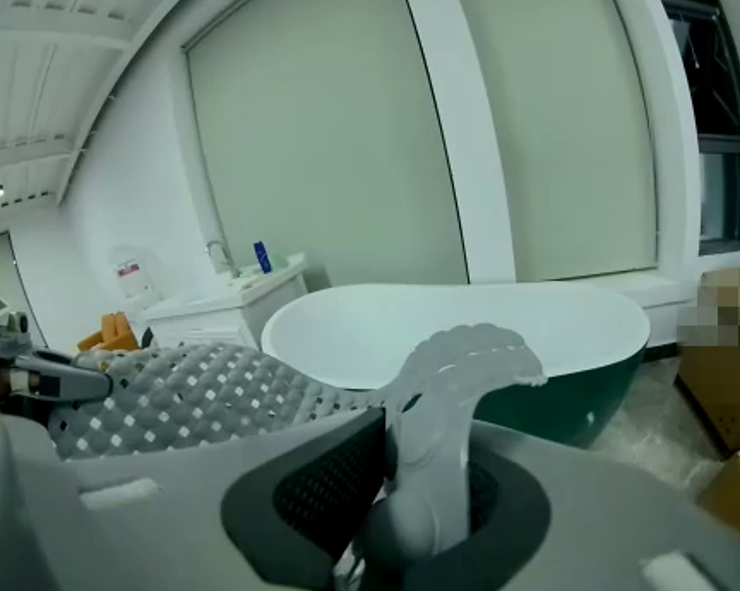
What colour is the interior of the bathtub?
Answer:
The interior of the bathtub is white.
Can you tell how far the tub at (369, 324) is from the camera? (in inches)
Answer:
Approximately 44.7 inches.
Tell me if pixel (490, 304) is beyond 15 inches from the camera.
Answer:
Yes
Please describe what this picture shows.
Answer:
The picture shows a wide-angle view of a bright room with a freestanding bathtub, a white washbasin cabinet and large covered windows, with a grey perforated mat and parts of a gripper in the foreground.
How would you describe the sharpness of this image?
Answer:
Somewhat soft and slightly blurry.
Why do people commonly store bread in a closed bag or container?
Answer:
A closed bag or container helps to keep the bread from drying out.
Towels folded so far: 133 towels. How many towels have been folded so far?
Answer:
So far, 133 towels have been folded.
